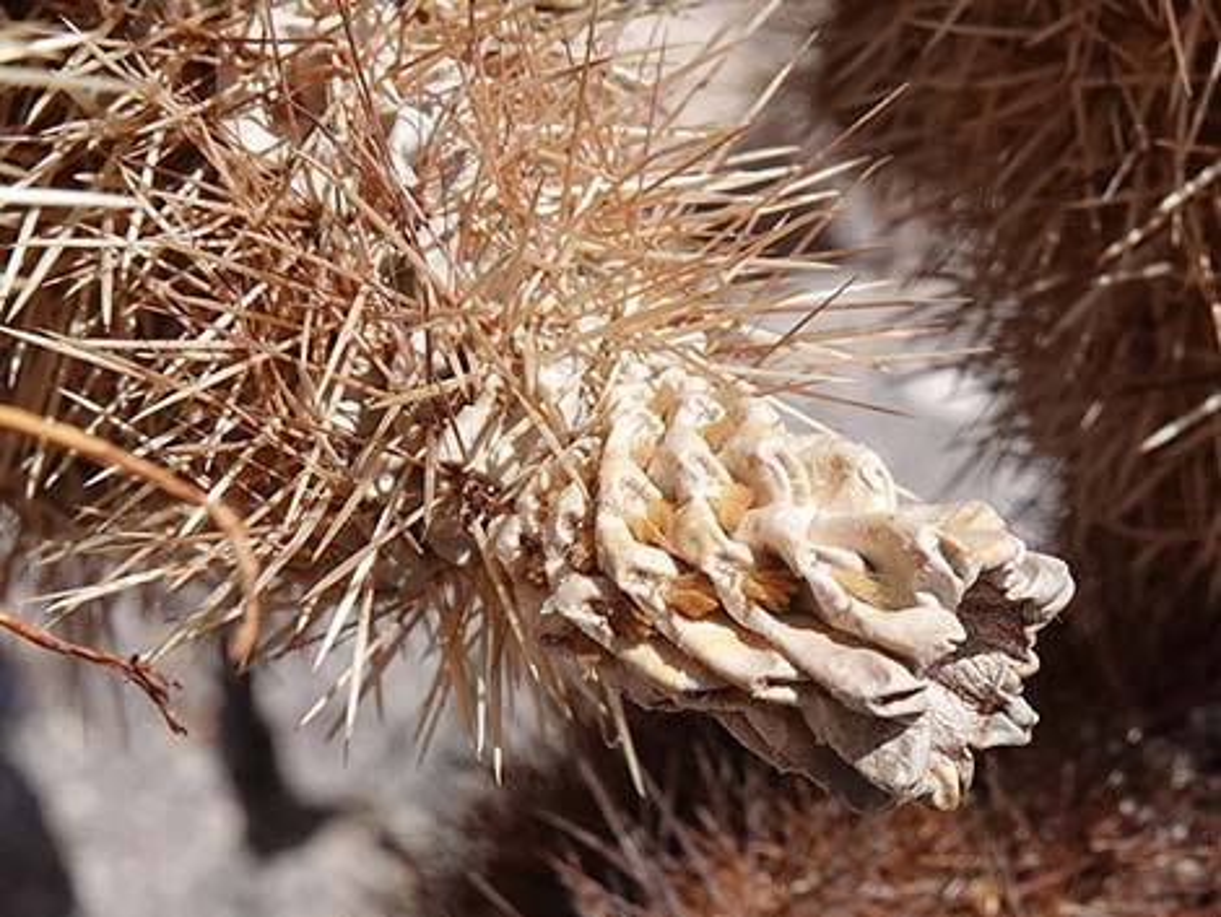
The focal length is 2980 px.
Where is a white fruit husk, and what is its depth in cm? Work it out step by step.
Position in the image: (780, 590)
Opposite edges: (489, 414), (1035, 715)
Apparent size = √((1035 - 489)² + (715 - 414)²) = 623 px
Physical size ≈ 6.5 cm
Distance from the camera = focal length × physical size / apparent size = 2980 × 6.5 / 623 = 31.1 cm
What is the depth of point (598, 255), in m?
0.359
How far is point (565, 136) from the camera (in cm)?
36.0
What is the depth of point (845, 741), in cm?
30.5
